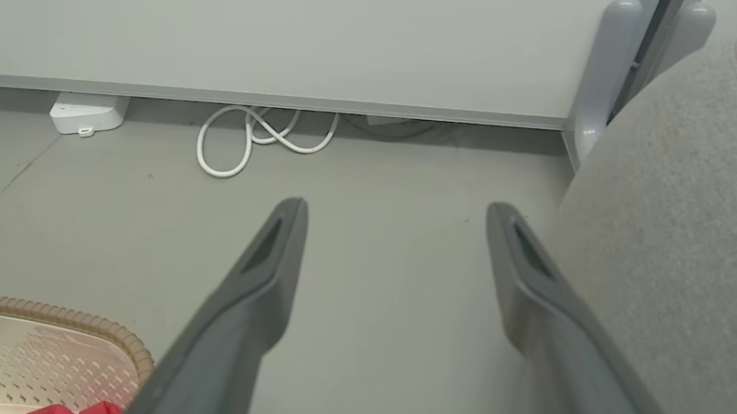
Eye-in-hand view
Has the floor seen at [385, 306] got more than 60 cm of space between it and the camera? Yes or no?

No

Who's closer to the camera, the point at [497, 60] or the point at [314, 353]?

The point at [314, 353]

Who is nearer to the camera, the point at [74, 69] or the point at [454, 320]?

The point at [454, 320]

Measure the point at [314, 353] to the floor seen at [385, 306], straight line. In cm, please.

8.7 cm

